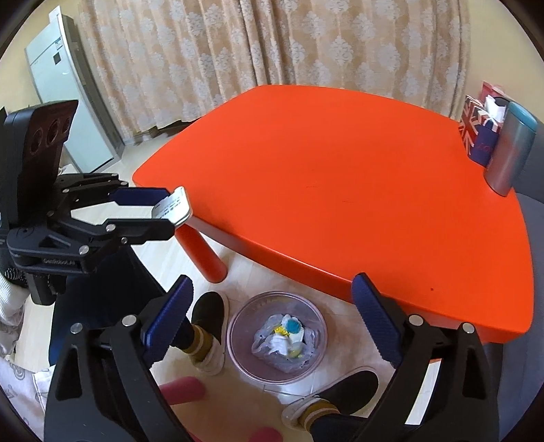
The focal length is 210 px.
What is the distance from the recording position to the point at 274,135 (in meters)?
0.359

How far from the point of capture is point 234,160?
1.068ft

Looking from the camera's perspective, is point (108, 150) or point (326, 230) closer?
point (326, 230)

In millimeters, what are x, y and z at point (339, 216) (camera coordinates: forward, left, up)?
(226, -75, 5)

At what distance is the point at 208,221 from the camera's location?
251 millimetres

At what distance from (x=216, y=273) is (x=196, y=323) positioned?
185 mm

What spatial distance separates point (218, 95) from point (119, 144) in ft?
4.211

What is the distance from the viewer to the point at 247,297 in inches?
25.99

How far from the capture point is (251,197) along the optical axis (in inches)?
10.45

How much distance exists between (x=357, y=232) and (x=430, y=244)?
8.8 centimetres

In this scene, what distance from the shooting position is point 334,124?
0.360 metres

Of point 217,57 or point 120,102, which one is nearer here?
point 217,57

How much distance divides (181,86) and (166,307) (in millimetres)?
1593

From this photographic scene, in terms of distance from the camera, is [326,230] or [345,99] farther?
[345,99]

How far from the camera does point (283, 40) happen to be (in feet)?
2.815

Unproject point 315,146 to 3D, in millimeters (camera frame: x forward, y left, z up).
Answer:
(318, -69, 118)

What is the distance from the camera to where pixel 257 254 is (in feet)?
0.769

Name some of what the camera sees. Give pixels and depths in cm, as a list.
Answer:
- small yellow scrap (280,330): 52.2 cm
